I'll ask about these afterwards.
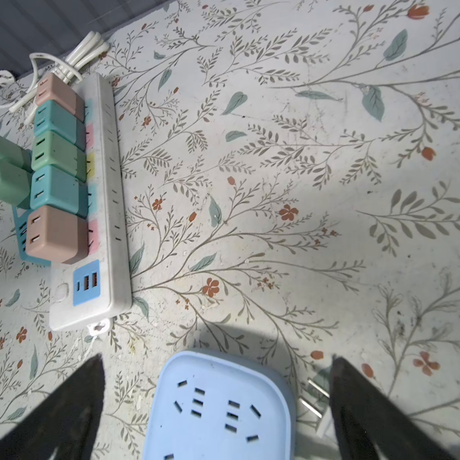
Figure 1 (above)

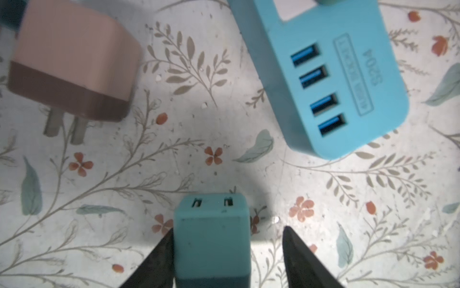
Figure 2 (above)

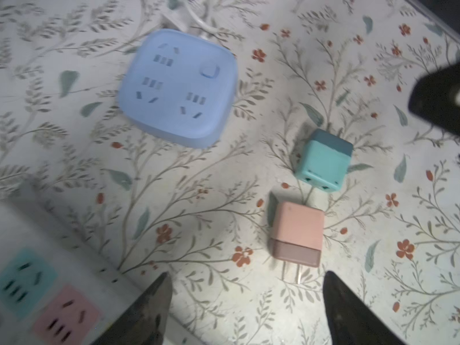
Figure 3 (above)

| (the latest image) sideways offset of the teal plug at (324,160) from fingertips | 7.3 cm to the right |
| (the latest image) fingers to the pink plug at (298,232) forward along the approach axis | 6.4 cm |
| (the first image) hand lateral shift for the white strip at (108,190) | 11.3 cm to the left |
